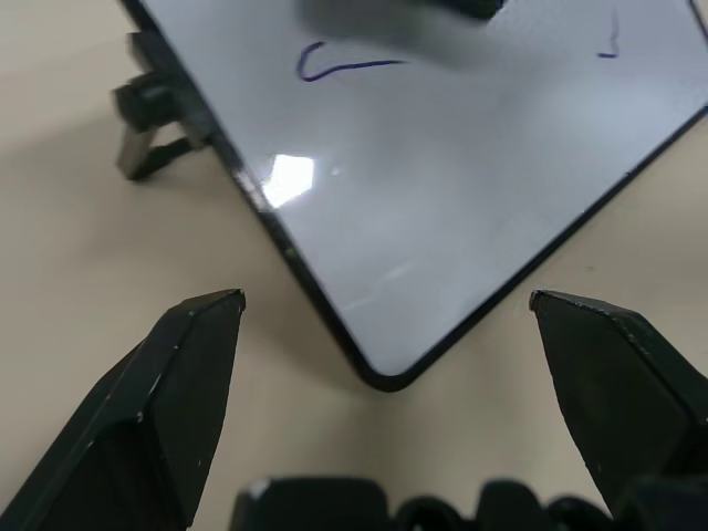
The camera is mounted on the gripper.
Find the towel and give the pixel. I can't spot any towel.
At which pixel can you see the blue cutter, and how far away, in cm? This photo doesn't show any blue cutter.
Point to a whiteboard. (x=465, y=222)
